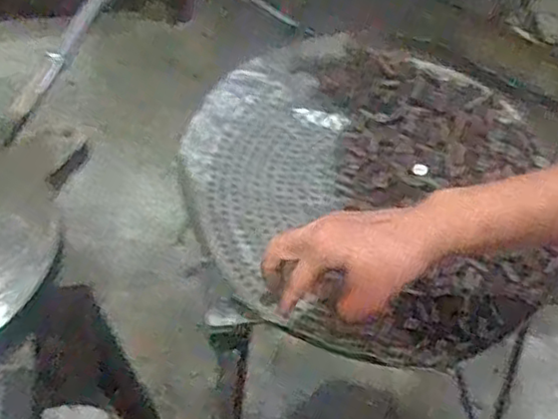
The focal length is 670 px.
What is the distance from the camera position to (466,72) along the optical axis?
76.7 centimetres

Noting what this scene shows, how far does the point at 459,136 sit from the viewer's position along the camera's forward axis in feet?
2.322

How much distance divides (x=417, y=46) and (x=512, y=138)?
157 millimetres

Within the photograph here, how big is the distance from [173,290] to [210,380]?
0.307 feet

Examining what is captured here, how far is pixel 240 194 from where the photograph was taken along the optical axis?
0.708m

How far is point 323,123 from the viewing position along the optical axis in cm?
76.5

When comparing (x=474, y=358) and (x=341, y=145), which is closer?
(x=474, y=358)

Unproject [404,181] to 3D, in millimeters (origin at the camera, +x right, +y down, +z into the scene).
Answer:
(127, -29, 680)

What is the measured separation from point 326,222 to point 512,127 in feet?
1.139

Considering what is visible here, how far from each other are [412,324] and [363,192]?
15.8 cm

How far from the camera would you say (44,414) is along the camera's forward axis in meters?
0.540

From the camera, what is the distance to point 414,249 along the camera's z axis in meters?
0.454

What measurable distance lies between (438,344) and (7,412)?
1.213 feet

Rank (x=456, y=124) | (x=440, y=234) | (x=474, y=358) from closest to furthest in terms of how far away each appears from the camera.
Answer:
1. (x=440, y=234)
2. (x=474, y=358)
3. (x=456, y=124)

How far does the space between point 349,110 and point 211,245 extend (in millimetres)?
230

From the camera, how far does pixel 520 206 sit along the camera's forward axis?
0.427m

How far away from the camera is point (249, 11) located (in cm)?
82.6

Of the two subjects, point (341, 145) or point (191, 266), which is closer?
point (191, 266)

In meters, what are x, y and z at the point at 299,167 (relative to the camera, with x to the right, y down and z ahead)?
(0.022, -0.047, 0.737)

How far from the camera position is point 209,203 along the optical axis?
695mm

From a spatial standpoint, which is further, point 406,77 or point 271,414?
point 406,77

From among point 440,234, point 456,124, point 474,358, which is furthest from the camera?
point 456,124

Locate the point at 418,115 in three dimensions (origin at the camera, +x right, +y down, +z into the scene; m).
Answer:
(0.155, -0.104, 0.740)
